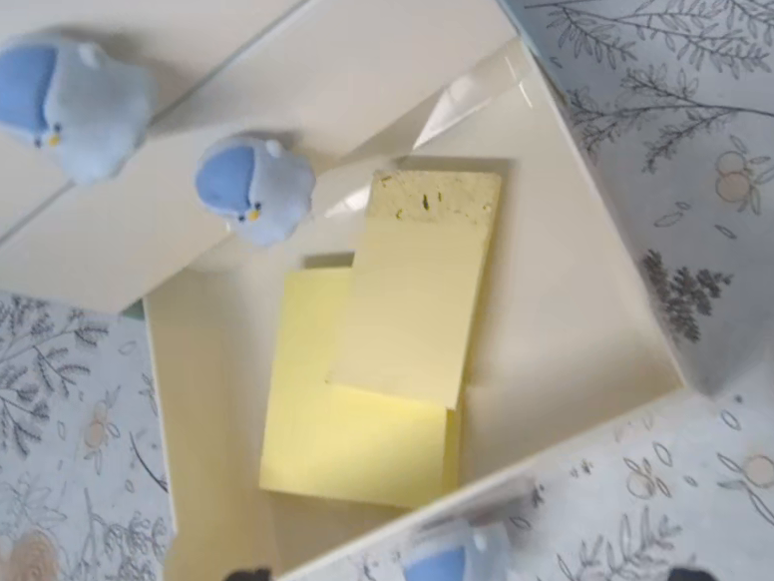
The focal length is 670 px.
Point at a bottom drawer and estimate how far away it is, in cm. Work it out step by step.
Location: (572, 355)
Endpoints: (166, 459), (605, 210)
Apparent span = sqrt((605 - 166)**2 + (459 - 210)**2) = 505 px
Actual span ~ 17.2 cm
Depth = focal length * actual span / apparent span = 670 * 17.2 / 505 = 22.8 cm
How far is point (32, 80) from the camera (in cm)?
13.3
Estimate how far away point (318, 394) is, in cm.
24.6
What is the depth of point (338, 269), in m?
0.259
